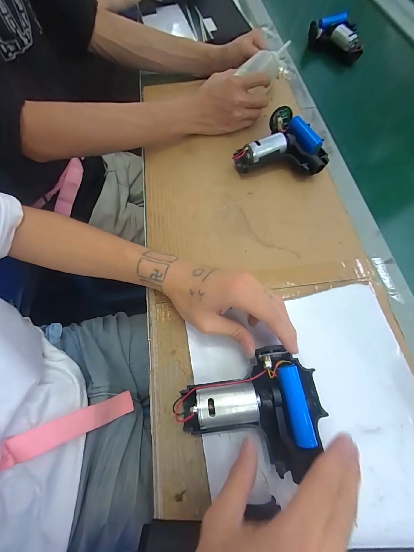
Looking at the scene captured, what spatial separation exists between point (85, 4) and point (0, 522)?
79.1 cm

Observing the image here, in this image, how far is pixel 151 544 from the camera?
7.53 inches

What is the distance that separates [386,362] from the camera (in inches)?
10.08

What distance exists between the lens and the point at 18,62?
1.151 feet

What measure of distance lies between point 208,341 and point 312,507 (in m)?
0.160

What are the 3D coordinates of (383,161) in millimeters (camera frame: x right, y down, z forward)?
(506, -330, 673)

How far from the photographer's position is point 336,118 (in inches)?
24.75

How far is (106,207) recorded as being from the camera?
1.784 ft

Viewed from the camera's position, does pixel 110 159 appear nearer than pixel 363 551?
No

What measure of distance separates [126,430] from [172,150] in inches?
18.84

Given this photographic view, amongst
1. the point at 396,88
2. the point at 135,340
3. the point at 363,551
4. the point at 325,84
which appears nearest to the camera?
the point at 363,551

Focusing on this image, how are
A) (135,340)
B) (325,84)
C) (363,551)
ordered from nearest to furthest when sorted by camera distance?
(363,551), (135,340), (325,84)

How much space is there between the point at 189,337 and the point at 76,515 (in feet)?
0.893

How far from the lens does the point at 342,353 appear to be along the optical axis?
0.865ft

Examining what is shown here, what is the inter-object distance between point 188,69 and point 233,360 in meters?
0.584

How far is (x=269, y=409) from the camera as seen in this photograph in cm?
21.9

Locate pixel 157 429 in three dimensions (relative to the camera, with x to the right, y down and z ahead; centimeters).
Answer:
(-5.4, 16.4, 23.6)

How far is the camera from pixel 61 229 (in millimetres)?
287

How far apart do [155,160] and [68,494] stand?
19.82 inches

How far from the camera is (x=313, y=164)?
1.148ft

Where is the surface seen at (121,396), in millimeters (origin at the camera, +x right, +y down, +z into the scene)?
(-138, 194, 352)

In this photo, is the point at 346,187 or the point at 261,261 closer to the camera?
the point at 261,261

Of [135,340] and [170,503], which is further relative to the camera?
[135,340]
